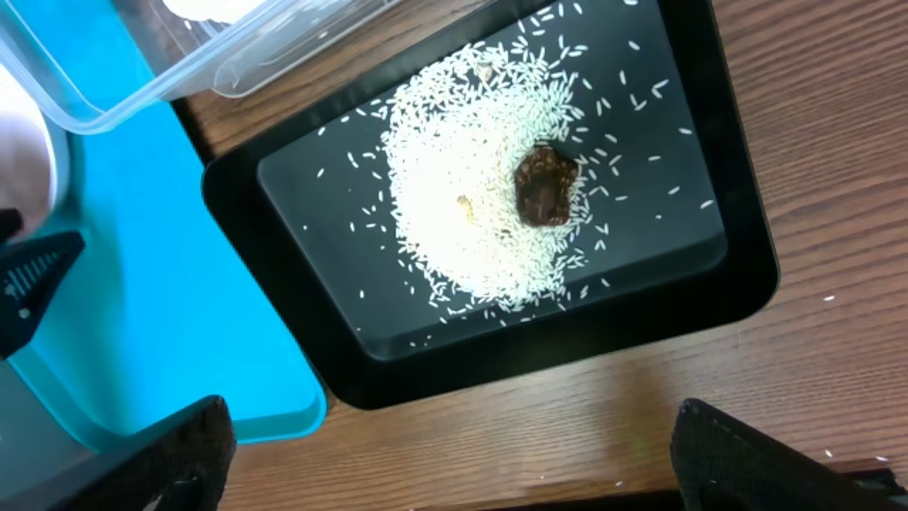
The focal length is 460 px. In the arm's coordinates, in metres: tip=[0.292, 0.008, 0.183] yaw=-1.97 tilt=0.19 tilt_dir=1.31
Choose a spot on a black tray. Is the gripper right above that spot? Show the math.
Black tray: at (688, 268)
Where the gripper would land: (513, 175)
Error right in the picture ≈ 0.105 m
Error up in the picture ≈ -0.050 m
Picture right, in the arm's axes = (cos(yaw), sin(yaw)) = (cos(-1.97), sin(-1.97)) = (-0.389, -0.921)
Picture up, in the arm's axes = (-sin(yaw), cos(yaw)) = (0.921, -0.389)
Move = error right × picture right + error up × picture up = 0.105 × (-0.389, -0.921) + (-0.050) × (0.921, -0.389) = (-0.087, -0.077) m
Target = tip + move = (0.292, 0.008) + (-0.087, -0.077) = (0.205, -0.069) m
Length of the move = √((-0.087)² + (-0.077)²) = 0.116 m
Lined up (within 0.02 m)? 0.116 ≥ 0.02, so no
